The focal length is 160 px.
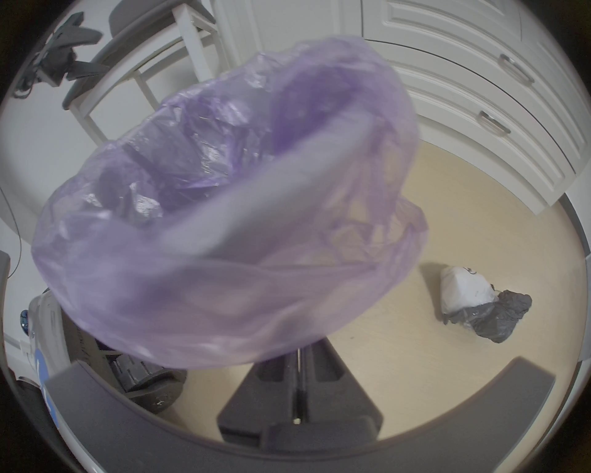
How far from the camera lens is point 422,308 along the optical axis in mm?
203

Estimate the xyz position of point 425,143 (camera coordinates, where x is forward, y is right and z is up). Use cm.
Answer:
(36.8, 40.9, 29.1)

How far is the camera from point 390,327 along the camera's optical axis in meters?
0.202

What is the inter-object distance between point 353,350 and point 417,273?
6.45 inches

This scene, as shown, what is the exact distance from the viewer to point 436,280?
0.216m

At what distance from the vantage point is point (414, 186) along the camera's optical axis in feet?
0.998

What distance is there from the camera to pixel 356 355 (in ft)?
0.633

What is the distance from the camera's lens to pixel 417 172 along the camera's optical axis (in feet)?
1.057

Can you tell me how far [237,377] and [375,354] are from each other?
0.722 feet

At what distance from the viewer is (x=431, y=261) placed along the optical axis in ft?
0.759

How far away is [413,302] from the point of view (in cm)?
21.0

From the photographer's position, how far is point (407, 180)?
0.315m

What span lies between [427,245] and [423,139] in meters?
0.384

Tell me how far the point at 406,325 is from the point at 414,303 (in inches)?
1.46

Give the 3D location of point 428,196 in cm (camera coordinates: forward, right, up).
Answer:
(28.8, 29.8, 9.1)

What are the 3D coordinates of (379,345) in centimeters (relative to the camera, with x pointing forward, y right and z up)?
(19.3, 12.7, -16.1)
